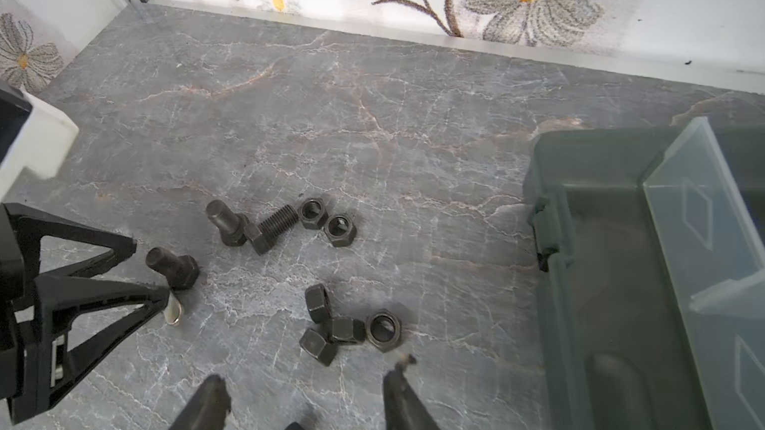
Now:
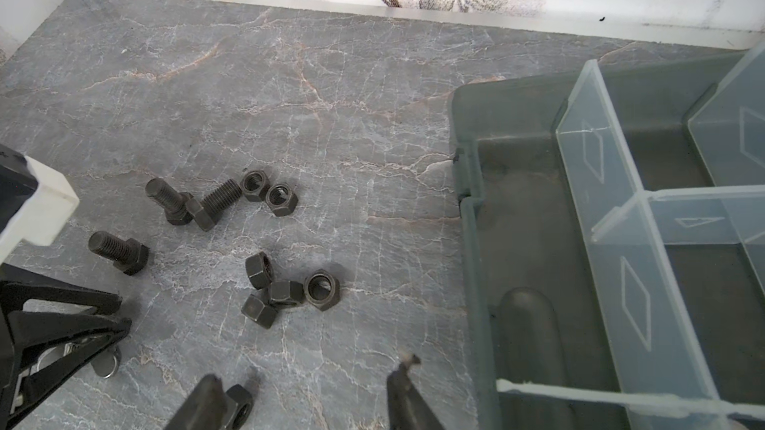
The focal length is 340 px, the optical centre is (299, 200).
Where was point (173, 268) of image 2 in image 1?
[226, 290]
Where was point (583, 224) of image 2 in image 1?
[678, 289]
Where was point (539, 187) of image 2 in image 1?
[624, 242]
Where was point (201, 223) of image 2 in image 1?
[257, 247]
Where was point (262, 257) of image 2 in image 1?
[322, 289]
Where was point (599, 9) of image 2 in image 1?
[686, 53]
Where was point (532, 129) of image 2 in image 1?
[617, 180]
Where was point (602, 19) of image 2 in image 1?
[688, 63]
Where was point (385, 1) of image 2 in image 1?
[446, 30]
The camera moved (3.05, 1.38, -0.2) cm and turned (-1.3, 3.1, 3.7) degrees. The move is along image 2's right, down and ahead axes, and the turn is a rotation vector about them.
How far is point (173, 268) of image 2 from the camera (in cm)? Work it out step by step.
Match in image 1: (226, 290)
Lens distortion: small
Without the rotation = (226, 290) rotated by (1.3, -3.1, -3.7) degrees = (213, 288)
Shift in x = 213 − 173 = 40 px
Pixels from centre = 213 − 299 = -86 px
Depth = (focal length × move right − pixels from centre × move ahead) ÷ shift = (340 × 3.05 − (-86) × (-0.2)) ÷ 40 = (1037 − 17.2) ÷ 40 = 1019.8 ÷ 40 = 25.5 cm
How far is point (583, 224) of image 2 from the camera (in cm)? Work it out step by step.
Match in image 1: (678, 289)
Lens distortion: small
Without the rotation = (678, 289) rotated by (1.3, -3.1, -3.7) degrees = (642, 254)
Shift in x = 642 − 583 = 59 px
Pixels from centre = 642 − 299 = 343 px
Depth = (focal length × move right − pixels from centre × move ahead) ÷ shift = (340 × 3.05 − 343 × (-0.2)) ÷ 59 = (1037 − (-68.6)) ÷ 59 = 1105.6 ÷ 59 = 18.7 cm
